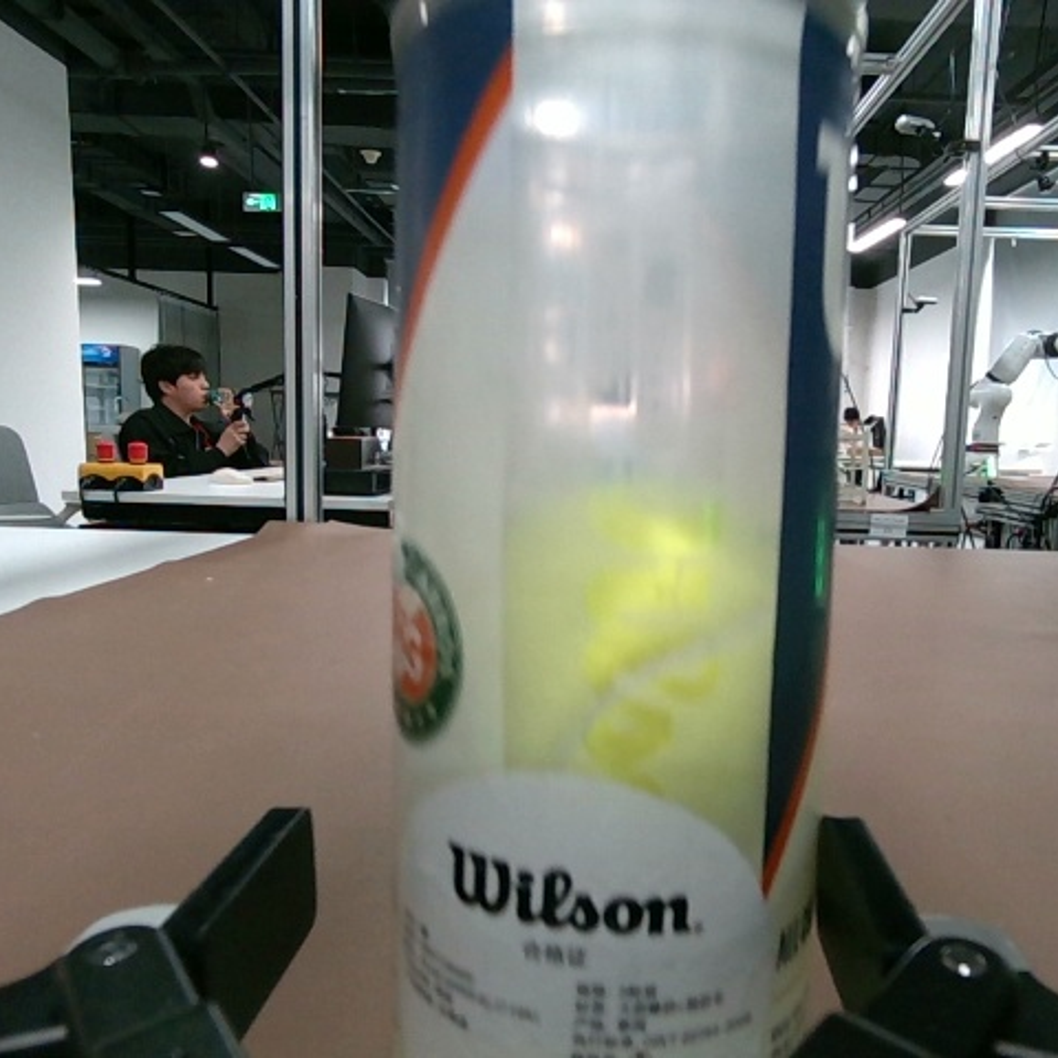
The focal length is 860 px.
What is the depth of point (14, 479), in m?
2.602
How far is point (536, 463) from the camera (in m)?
0.109
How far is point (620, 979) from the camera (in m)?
0.116
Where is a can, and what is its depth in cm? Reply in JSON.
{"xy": [624, 166], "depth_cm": 10.3}
